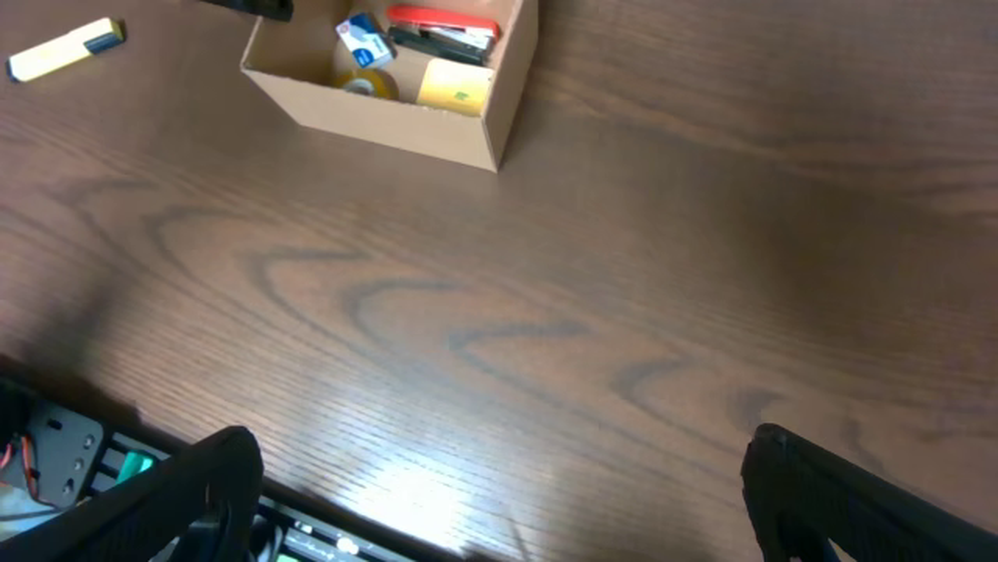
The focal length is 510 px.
**Relative to the gripper, how far over to the left or right is the box seen at (x=297, y=56) in cm?**
It's 17.2 centimetres to the left.

**find the forward offset of the box seen at (x=297, y=56) from the fingertips along the approach axis
(Unit: cm)**
Roughly 39.8 centimetres ahead of the tips.

**Find how much the box seen at (x=297, y=56) is above or below the end effector axis, per the wrist camera. (Unit: cm)**
6.5 centimetres up relative to the gripper axis.

